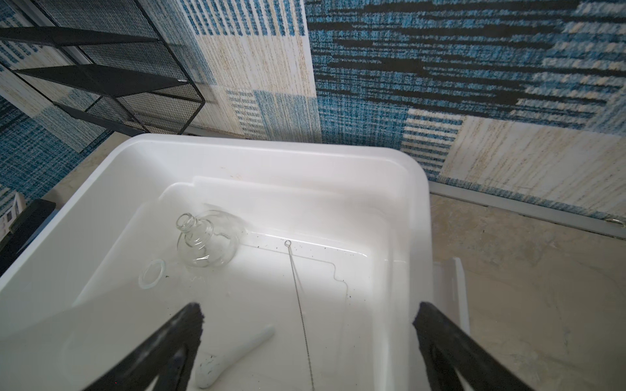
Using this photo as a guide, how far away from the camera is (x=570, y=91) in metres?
0.222

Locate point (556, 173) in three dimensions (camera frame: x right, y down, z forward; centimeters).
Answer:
(32.2, -2.3, 28.7)

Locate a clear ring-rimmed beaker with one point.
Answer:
[152,274]

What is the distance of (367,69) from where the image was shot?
292mm

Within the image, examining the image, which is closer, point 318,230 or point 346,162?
point 346,162

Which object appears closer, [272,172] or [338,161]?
[338,161]

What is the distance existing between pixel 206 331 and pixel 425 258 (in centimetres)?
29.2

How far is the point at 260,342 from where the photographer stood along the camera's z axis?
272 millimetres

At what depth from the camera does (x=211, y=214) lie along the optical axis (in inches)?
13.15

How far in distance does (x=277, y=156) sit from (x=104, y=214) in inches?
7.99

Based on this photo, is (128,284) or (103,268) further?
(128,284)

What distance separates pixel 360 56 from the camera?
0.932ft

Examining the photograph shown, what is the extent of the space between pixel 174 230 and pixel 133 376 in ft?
0.954

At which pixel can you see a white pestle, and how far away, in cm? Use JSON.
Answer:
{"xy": [233, 355], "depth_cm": 27.0}

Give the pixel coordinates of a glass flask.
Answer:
(206,242)

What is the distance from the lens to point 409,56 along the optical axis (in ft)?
0.855

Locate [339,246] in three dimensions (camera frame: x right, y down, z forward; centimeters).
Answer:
(4.4, 7.3, 31.9)

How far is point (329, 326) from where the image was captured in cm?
27.1

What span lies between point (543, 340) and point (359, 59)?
0.365 meters

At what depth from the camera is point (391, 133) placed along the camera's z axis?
0.348 m

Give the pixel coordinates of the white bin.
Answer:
(271, 145)

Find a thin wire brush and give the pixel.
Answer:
(303, 321)
